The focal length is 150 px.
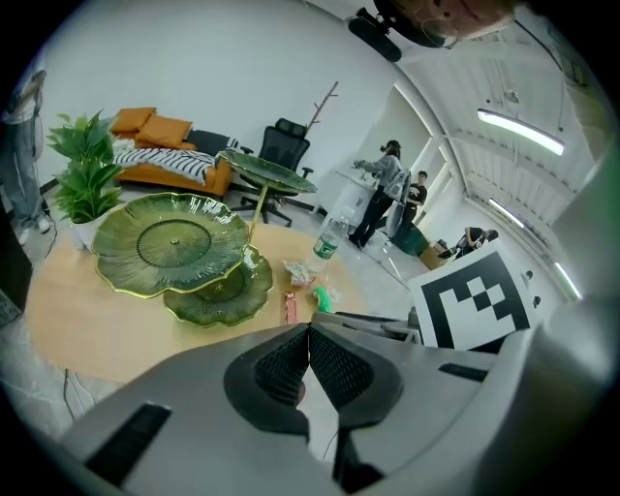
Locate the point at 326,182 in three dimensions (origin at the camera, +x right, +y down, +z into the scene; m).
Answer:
(0.257, -1.041, 2.112)

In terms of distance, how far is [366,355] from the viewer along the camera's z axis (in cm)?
6.1

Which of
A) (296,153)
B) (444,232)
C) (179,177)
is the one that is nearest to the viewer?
(179,177)

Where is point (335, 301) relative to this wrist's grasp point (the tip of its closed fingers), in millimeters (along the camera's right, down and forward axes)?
(69, 99, 314)

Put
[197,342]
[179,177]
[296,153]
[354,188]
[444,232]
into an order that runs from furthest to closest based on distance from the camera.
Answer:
[444,232]
[354,188]
[296,153]
[179,177]
[197,342]

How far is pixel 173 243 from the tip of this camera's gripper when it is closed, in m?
0.208

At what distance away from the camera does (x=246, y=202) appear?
158.8 centimetres

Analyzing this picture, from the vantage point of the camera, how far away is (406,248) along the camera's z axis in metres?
3.149

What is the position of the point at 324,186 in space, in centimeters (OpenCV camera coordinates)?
(21.6, -99.6, 215.7)

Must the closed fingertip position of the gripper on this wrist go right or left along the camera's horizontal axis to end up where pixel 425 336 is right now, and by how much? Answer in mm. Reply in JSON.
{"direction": "right", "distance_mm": 56}

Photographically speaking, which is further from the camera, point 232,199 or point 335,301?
point 232,199

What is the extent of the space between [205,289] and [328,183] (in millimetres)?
2166

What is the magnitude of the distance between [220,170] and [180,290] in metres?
1.403

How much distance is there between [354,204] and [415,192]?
5.553ft

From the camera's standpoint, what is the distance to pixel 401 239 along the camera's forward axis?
315.3 cm

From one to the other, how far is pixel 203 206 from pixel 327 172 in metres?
2.164

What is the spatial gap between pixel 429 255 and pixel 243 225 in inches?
176.17

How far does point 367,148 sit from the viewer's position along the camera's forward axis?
6.386 ft

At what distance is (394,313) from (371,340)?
157.4 centimetres

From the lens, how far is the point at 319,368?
8.8 centimetres

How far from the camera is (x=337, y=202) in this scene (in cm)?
190.4

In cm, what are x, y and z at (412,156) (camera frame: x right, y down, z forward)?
(204.1, -189.2, 229.3)

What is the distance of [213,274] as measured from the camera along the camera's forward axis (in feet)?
0.459

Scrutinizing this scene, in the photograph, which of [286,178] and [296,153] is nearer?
[286,178]

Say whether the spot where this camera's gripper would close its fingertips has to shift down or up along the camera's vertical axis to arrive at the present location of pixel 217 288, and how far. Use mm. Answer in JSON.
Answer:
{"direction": "down", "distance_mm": 29}

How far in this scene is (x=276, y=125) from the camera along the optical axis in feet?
4.295

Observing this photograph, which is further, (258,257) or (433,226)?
(433,226)
